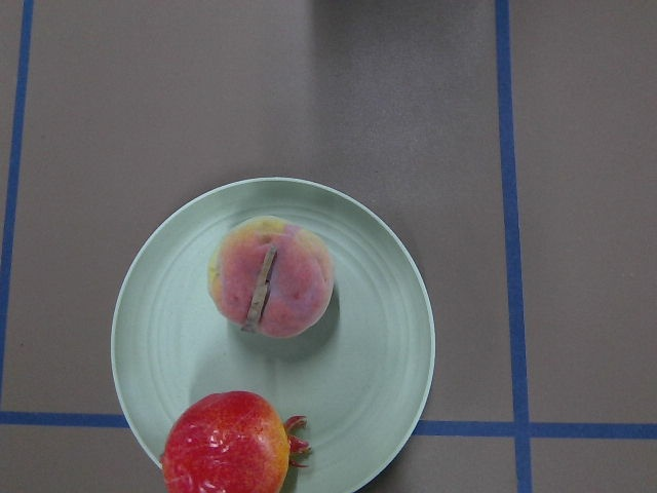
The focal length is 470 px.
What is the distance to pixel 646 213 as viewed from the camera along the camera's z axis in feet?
1.090

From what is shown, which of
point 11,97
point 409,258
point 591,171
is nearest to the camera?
point 409,258

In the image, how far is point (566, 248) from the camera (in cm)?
33.7

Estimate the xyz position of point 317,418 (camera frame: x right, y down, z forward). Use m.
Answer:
(-0.008, 0.125, 0.342)

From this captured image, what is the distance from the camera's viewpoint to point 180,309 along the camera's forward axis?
36.1cm

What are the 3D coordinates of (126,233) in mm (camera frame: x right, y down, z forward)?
(-164, -9, 384)

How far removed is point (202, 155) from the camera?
0.383 meters

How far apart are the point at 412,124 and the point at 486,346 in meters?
0.173

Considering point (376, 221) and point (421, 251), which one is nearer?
point (376, 221)

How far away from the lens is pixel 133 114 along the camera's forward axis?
396 millimetres

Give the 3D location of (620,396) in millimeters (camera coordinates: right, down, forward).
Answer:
(198, 103, 321)

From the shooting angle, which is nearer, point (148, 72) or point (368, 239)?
point (368, 239)

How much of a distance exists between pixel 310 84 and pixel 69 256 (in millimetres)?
241

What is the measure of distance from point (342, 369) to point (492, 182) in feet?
0.577

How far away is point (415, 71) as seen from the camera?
0.368 metres

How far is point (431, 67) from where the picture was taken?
14.42 inches

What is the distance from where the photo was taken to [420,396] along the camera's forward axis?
31.6cm

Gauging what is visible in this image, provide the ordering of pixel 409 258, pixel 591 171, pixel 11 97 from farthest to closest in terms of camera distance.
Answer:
pixel 11 97 → pixel 591 171 → pixel 409 258

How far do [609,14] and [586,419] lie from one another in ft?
0.968

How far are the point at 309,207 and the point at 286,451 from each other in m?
0.167

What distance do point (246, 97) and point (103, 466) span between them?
1.019 feet

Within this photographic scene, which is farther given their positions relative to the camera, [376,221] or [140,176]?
[140,176]

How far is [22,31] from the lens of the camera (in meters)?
0.421
